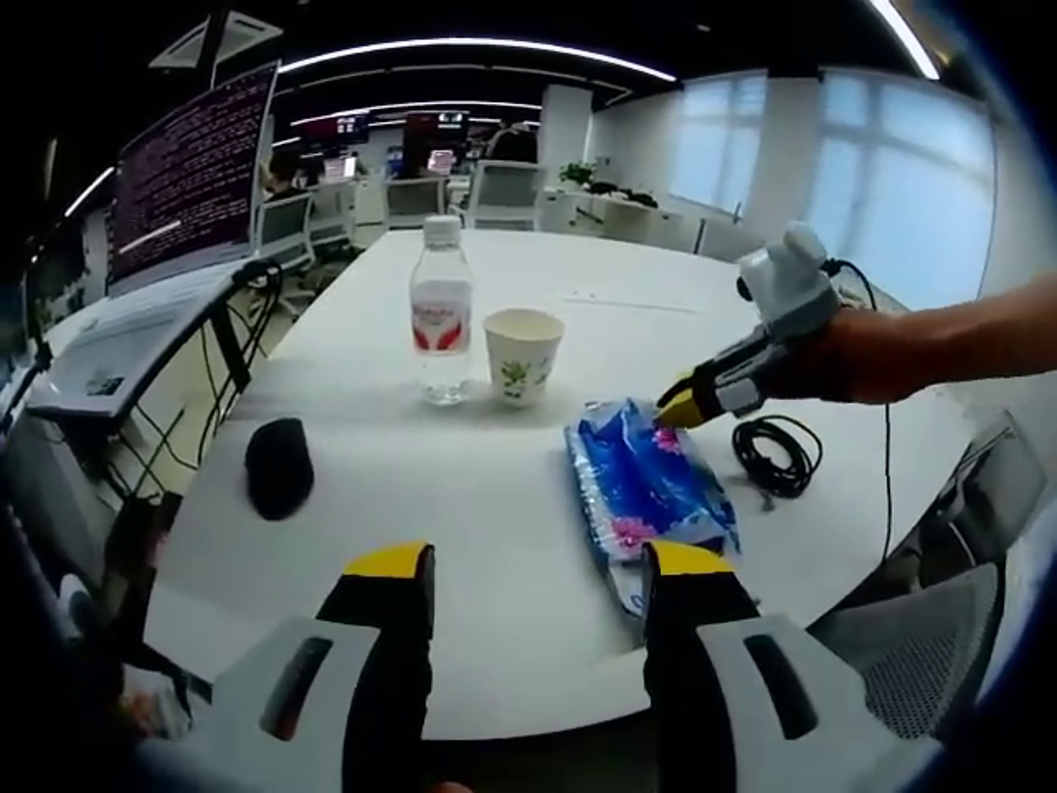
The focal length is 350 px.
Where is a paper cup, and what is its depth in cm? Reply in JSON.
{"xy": [526, 351], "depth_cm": 30.2}
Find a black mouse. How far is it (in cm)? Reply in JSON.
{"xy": [281, 474], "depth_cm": 21.9}
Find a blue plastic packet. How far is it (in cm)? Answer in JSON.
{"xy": [644, 486], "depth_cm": 24.2}
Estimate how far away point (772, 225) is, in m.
2.323
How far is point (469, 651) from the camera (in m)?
0.162
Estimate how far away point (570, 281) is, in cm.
68.2
